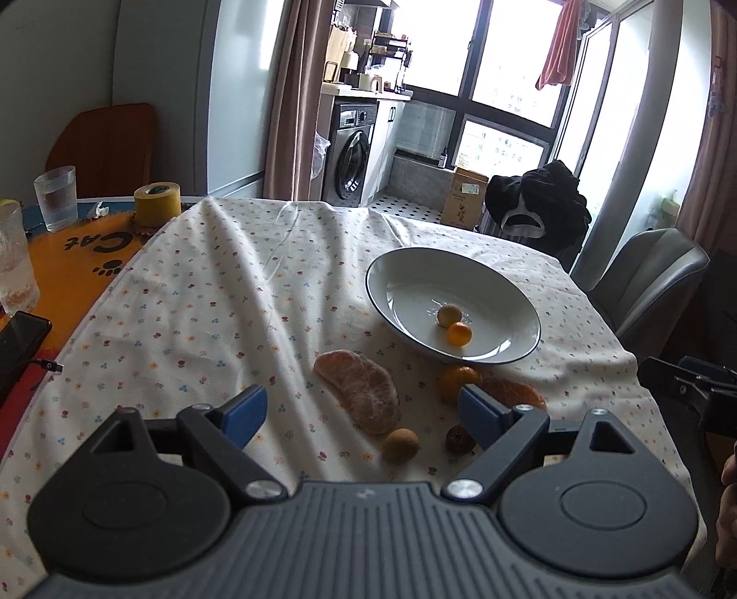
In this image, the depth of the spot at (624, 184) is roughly 101.2 cm.
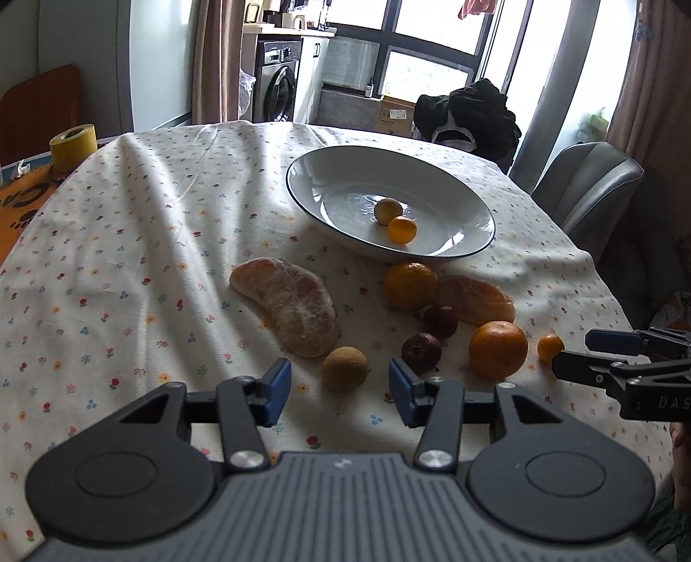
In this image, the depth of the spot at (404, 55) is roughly 223.2 cm.
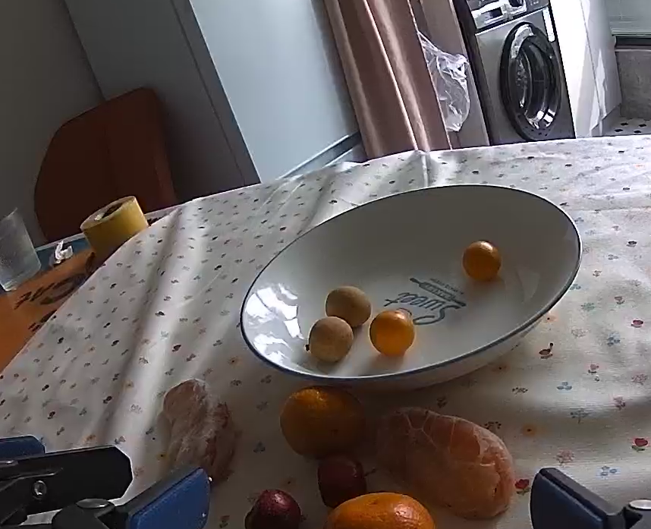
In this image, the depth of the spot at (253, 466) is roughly 28.6 cm.
